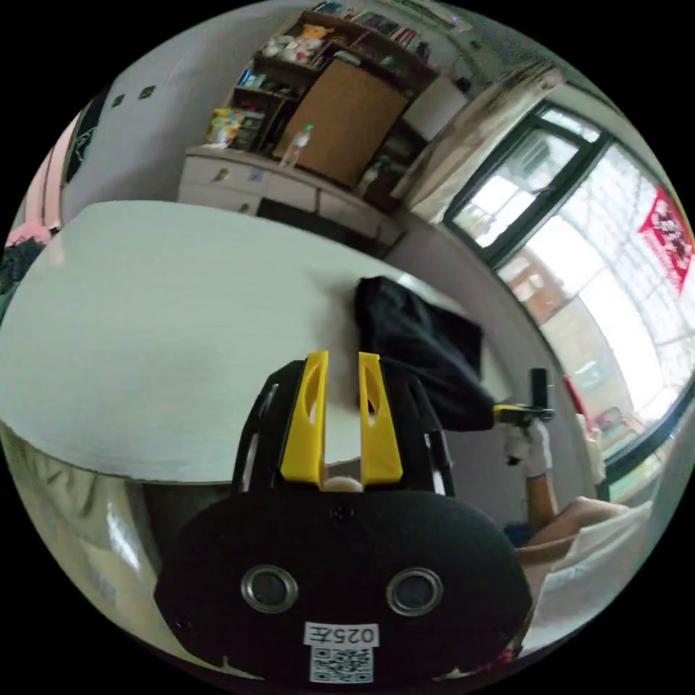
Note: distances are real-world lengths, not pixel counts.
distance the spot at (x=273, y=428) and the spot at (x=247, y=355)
About 6.5in, straight-line.
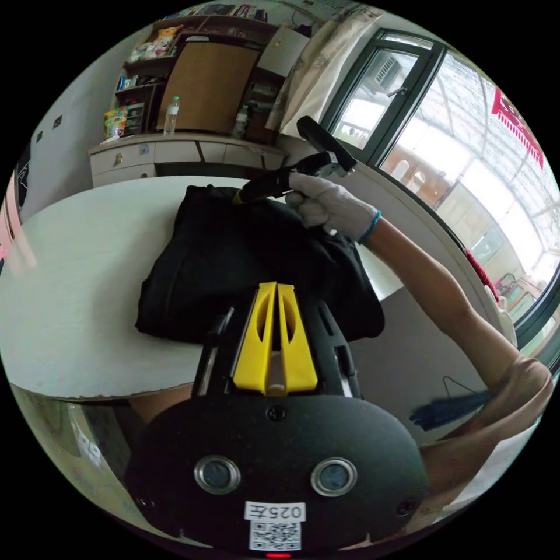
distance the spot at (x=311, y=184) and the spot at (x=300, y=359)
About 7.9in, straight-line.
